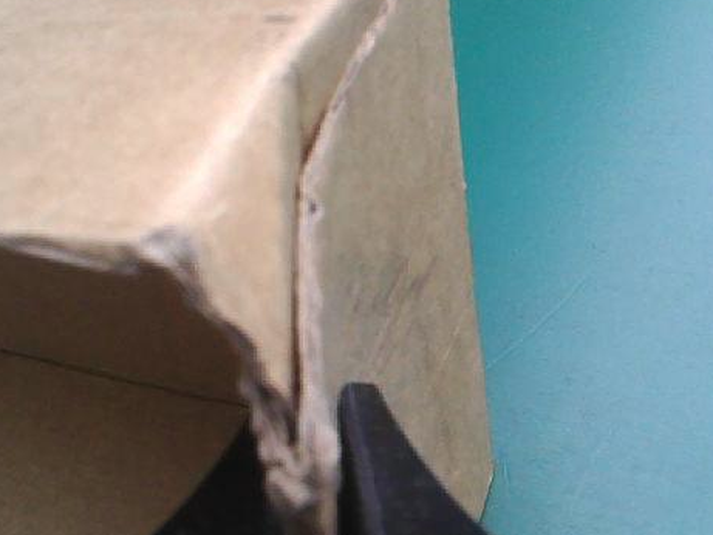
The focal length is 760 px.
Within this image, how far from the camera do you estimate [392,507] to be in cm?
8.4

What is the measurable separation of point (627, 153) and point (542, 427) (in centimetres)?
11.4

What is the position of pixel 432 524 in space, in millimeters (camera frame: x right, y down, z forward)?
(8, 27, 82)

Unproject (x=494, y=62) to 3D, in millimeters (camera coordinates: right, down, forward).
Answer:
(60, -90, 338)

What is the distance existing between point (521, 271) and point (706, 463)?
84mm

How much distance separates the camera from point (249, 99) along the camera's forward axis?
0.08 metres

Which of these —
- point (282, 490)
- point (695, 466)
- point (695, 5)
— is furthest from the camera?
point (695, 5)

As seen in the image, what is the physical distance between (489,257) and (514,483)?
8.3 cm

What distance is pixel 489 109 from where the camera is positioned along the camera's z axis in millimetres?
325

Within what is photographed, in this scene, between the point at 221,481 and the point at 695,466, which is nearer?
the point at 221,481

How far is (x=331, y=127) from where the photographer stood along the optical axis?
0.324 feet

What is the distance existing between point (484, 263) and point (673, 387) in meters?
0.07

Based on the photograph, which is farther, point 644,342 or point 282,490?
point 644,342

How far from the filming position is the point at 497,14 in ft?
1.16

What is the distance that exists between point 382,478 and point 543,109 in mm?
257

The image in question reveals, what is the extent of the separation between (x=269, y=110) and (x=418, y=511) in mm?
47

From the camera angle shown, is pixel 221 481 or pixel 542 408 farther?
pixel 542 408

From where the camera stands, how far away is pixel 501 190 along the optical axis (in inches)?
11.90

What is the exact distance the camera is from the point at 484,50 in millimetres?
342

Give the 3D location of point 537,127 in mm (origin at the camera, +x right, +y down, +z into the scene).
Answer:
(73, -57, 315)

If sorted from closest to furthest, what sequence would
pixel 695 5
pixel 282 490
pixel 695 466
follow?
pixel 282 490 < pixel 695 466 < pixel 695 5

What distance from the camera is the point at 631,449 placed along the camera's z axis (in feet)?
0.80

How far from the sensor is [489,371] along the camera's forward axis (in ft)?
0.87
